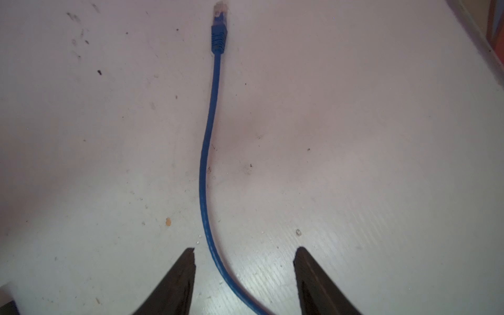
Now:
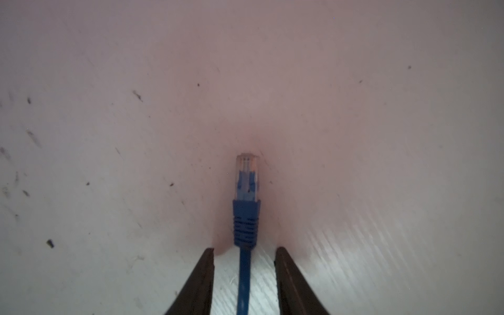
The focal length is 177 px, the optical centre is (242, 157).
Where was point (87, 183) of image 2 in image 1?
[127, 32]
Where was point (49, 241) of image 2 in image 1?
[99, 71]
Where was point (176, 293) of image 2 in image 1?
[176, 95]
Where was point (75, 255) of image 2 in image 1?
[115, 77]
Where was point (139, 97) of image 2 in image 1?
out of view
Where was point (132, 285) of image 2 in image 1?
[149, 93]
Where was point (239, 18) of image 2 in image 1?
out of view
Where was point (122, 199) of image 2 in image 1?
[148, 40]
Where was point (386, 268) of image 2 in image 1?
[294, 66]
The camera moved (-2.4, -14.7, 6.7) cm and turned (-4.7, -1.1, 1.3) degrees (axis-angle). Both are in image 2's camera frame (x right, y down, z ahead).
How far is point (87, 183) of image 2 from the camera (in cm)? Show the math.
In image 1: (127, 32)
Lens distortion: small, but non-square pixels can throw off triangulation
Depth ≈ 10.6 cm
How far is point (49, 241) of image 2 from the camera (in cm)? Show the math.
In image 1: (99, 71)
Lens distortion: small, but non-square pixels can throw off triangulation
Depth ≈ 11.3 cm
